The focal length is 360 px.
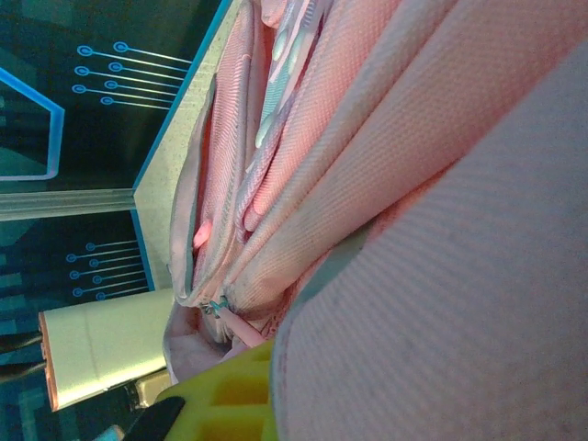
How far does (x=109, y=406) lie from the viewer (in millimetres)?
677

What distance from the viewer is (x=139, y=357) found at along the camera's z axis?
53.5 cm

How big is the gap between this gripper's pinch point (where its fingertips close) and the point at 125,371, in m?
0.53

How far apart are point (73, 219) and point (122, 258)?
130mm

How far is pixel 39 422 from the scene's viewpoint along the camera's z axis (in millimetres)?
616

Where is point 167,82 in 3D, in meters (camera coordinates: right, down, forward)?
(-0.195, -0.217, 0.546)

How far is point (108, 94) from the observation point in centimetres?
53.3

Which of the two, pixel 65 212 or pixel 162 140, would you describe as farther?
pixel 65 212

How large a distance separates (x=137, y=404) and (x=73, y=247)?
36.6 centimetres

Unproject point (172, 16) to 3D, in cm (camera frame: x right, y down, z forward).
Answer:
(-15.4, -25.9, 44.6)

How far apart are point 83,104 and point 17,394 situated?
50.6cm

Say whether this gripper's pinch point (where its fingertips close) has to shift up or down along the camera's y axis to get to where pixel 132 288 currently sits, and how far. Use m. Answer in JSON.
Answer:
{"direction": "down", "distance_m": 0.104}

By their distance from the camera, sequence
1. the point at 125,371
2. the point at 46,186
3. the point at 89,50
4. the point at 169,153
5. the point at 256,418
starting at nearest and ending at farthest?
the point at 256,418 → the point at 89,50 → the point at 125,371 → the point at 169,153 → the point at 46,186

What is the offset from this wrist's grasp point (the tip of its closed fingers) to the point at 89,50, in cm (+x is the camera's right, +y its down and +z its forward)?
(-26.4, -25.6, 36.1)

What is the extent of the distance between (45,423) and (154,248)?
0.35 meters

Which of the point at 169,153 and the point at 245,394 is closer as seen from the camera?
the point at 245,394

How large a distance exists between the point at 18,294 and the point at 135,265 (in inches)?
8.38

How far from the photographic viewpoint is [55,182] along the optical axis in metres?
0.71

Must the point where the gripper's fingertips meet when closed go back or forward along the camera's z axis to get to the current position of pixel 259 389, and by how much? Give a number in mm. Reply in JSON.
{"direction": "back", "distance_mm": 23}

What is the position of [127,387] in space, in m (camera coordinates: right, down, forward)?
(-0.270, 0.262, 0.572)

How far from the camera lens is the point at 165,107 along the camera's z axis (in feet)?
1.96

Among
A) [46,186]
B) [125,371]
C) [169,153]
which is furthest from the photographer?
[46,186]

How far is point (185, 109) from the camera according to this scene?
530 mm

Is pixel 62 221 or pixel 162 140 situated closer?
pixel 162 140

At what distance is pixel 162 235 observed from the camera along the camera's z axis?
668mm

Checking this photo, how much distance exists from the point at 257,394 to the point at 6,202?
0.84m

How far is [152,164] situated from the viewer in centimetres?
66.7
